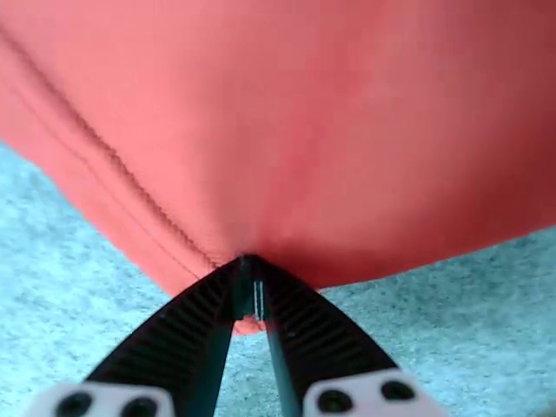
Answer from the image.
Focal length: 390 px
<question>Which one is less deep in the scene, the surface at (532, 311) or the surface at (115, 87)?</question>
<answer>the surface at (115, 87)</answer>
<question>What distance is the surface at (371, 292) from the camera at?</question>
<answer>0.145 metres</answer>
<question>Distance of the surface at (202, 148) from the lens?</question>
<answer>0.114 metres</answer>
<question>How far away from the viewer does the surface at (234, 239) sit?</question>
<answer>0.131 metres</answer>
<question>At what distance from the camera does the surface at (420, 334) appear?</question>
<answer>0.159 metres</answer>
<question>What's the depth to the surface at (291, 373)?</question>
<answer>0.082 metres</answer>
